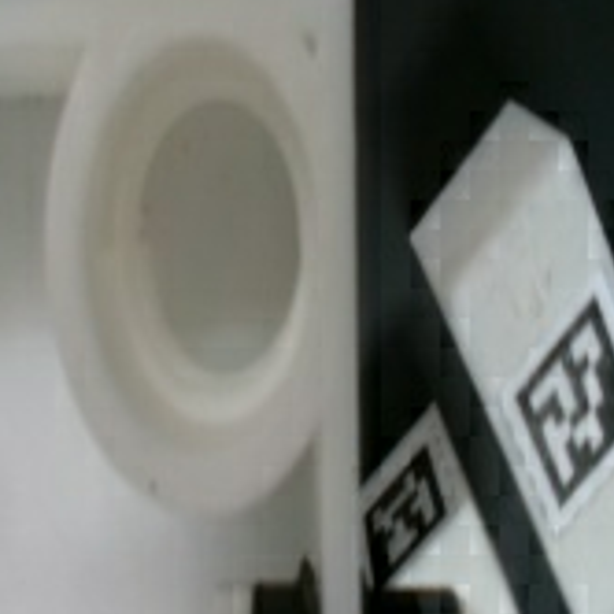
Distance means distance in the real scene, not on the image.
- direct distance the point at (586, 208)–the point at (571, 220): 0.3 centimeters
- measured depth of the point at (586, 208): 11.9 centimeters
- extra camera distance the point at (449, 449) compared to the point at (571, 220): 2.6 centimeters
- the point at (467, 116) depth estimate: 14.4 centimeters
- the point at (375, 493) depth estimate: 15.8 centimeters
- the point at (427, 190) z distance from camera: 14.7 centimeters
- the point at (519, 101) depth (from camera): 14.4 centimeters
